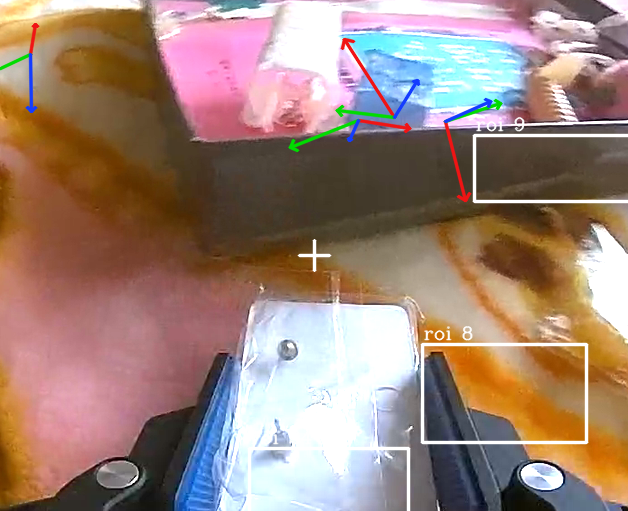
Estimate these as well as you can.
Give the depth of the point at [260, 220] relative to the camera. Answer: 0.16 m
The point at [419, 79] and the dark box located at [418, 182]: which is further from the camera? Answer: the point at [419, 79]
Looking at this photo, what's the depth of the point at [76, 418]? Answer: 0.12 m
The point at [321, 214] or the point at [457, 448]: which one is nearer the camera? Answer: the point at [457, 448]
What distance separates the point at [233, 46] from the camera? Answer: 0.27 m
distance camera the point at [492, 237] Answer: 0.18 m
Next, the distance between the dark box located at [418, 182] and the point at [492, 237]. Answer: 0.04 m
